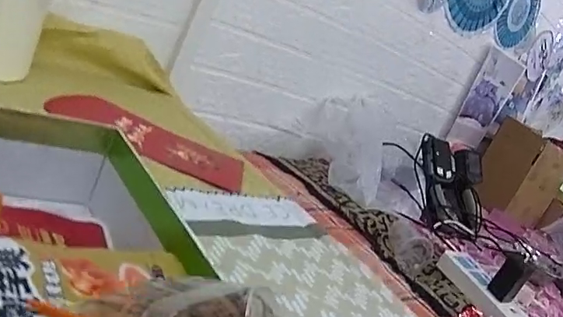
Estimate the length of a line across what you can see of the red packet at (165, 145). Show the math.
Real span ≈ 22.6 cm
Opposite edges: (56, 97), (242, 180)
Span in the image = √((242 − 56)² + (180 − 97)²) = 204 px
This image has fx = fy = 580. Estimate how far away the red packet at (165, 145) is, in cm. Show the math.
Distance = focal length × real span / span in the image = 580 × 22.6 / 204 = 64.3 cm
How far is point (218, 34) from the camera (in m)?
0.871
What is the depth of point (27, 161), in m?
0.393
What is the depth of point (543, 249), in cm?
118.8
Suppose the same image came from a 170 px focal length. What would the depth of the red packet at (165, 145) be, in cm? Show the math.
Distance = focal length × real span / span in the image = 170 × 22.6 / 204 = 18.8 cm
